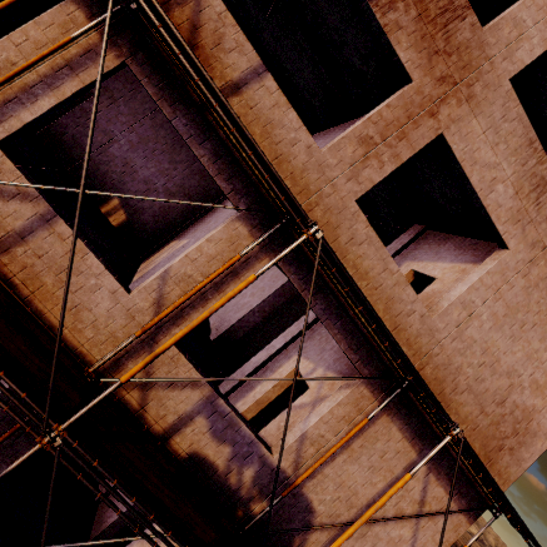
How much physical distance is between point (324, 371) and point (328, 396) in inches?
33.6

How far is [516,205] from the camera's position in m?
7.87

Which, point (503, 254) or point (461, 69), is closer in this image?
point (461, 69)

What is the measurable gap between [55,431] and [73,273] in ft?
7.59

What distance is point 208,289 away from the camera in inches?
273

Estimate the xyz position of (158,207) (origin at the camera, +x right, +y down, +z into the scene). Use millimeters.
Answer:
(-4004, -2391, 14071)

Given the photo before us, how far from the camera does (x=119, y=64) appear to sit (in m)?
5.86

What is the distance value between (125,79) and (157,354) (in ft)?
37.1

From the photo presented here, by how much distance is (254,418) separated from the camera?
39.8 ft

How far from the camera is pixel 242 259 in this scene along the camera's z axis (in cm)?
693

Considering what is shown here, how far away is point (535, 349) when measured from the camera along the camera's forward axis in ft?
28.7

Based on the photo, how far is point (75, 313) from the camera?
259 inches

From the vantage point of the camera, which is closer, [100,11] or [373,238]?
[100,11]

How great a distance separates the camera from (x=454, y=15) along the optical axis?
672cm

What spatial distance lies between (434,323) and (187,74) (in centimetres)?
644

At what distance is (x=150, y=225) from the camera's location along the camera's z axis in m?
14.2

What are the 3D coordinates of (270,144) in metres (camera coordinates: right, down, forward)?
(-0.04, -2.21, 6.59)

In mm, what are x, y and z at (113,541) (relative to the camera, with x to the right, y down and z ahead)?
(-2595, 4312, 7354)

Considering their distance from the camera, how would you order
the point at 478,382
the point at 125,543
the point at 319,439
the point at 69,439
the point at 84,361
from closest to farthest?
the point at 69,439 → the point at 84,361 → the point at 319,439 → the point at 478,382 → the point at 125,543

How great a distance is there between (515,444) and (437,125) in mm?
7217

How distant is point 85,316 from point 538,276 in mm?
8824

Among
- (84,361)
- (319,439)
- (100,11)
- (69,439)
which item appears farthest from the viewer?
(319,439)

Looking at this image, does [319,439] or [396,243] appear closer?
[319,439]
